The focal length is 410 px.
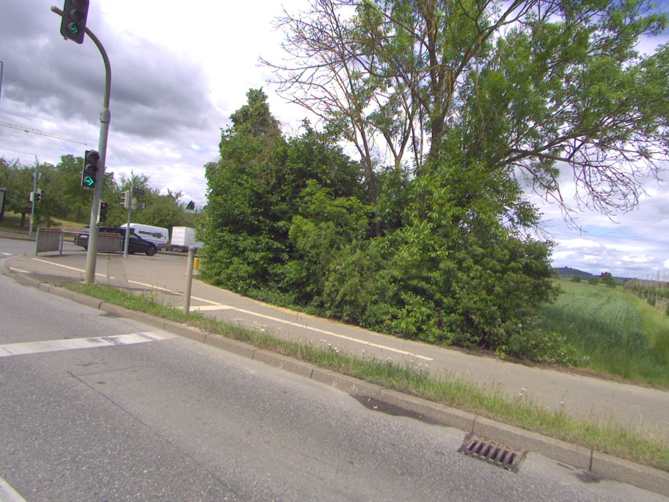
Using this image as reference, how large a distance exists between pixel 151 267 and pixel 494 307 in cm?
1431

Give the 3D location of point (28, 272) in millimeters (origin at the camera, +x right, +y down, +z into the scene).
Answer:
(-8353, 584, 11660)

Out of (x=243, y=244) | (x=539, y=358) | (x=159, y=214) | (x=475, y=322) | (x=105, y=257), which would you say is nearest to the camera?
(x=539, y=358)

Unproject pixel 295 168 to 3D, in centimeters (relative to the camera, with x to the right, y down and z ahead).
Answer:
(-125, -255, 1349)

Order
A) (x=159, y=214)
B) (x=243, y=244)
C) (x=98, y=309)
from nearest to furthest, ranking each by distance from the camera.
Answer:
1. (x=98, y=309)
2. (x=243, y=244)
3. (x=159, y=214)

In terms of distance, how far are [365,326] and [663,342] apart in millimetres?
11409

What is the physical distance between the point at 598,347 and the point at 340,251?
804cm

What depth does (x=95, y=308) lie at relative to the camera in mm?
7949

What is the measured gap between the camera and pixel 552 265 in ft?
34.2

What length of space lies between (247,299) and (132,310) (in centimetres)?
529

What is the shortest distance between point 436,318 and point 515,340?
1936 millimetres

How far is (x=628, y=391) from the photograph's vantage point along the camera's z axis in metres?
7.88

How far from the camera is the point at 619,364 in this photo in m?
9.30

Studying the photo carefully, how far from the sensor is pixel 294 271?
11.9m

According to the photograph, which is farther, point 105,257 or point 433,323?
point 105,257

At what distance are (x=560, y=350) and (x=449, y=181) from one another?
500 cm

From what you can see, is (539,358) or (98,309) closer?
(98,309)

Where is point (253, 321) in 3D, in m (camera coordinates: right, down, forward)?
(-1.78, 1.51, 9.17)

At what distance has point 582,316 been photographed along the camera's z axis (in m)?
19.2

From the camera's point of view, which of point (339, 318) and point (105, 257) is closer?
point (339, 318)

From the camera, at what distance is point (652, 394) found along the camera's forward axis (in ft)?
25.9

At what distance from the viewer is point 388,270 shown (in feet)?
37.0

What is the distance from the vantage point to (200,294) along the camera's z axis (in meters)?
12.1
